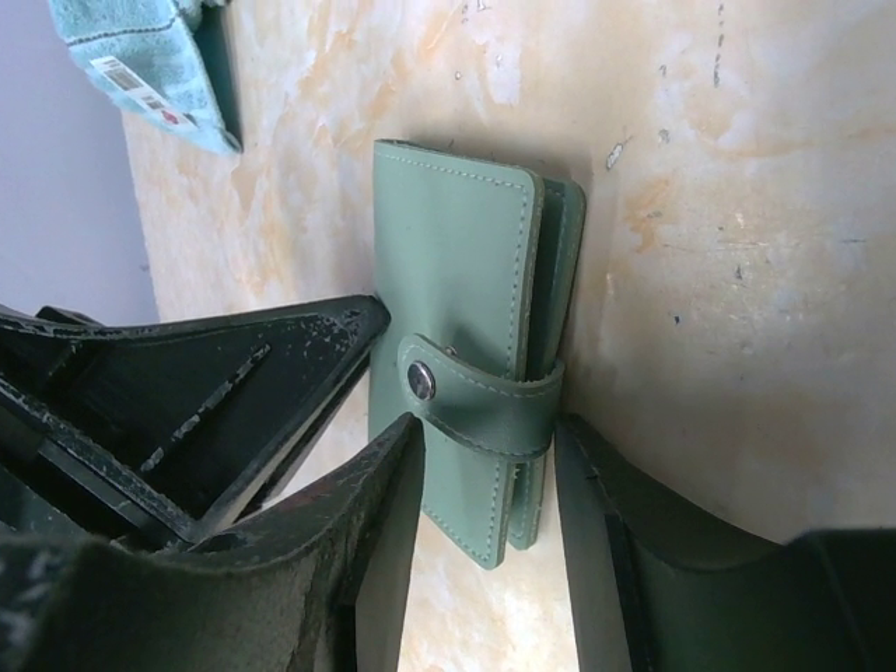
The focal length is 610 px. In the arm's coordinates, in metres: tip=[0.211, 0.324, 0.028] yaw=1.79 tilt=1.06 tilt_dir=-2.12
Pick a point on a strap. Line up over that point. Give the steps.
Strap: pixel (489, 412)
Spot straight below the gripper: (492, 423)
Offset right in the picture ≈ 0.006 m
Offset up in the picture ≈ 0.006 m
Picture right, in the arm's axes = (cos(yaw), sin(yaw)) = (cos(1.79), sin(1.79)) = (-0.217, 0.976)
Picture up, in the arm's axes = (-sin(yaw), cos(yaw)) = (-0.976, -0.217)
Move = offset right × picture right + offset up × picture up = 0.006 × (-0.217, 0.976) + 0.006 × (-0.976, -0.217) = (-0.007, 0.005) m
Goal = tip + move = (0.211, 0.324) + (-0.007, 0.005) = (0.204, 0.329) m
Distance to move = √((-0.007)² + 0.005²) = 0.009 m
Lined up before the move (within 0.02 m)? 0.009 < 0.02, so yes
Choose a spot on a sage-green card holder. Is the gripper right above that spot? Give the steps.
Sage-green card holder: pixel (476, 223)
Spot straight below the gripper: (492, 423)
Offset right in the picture ≈ -0.004 m
Offset up in the picture ≈ 0.048 m
Picture right, in the arm's axes = (cos(yaw), sin(yaw)) = (cos(1.79), sin(1.79)) = (-0.217, 0.976)
Picture up, in the arm's axes = (-sin(yaw), cos(yaw)) = (-0.976, -0.217)
Move = offset right × picture right + offset up × picture up = -0.004 × (-0.217, 0.976) + 0.048 × (-0.976, -0.217) = (-0.046, -0.014) m
Goal = tip + move = (0.211, 0.324) + (-0.046, -0.014) = (0.165, 0.310) m
Distance to move = √((-0.046)² + (-0.014)²) = 0.048 m
Lined up (within 0.02 m)? 0.048 ≥ 0.02, so no
